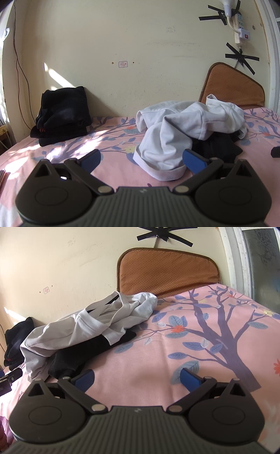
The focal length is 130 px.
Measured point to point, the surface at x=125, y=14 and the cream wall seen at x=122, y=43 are 130 mm apart.
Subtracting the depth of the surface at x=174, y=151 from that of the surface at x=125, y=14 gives 199 mm.
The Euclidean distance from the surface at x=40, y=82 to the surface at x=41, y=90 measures 41 mm.
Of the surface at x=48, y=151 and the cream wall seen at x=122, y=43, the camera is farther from the cream wall seen at x=122, y=43.
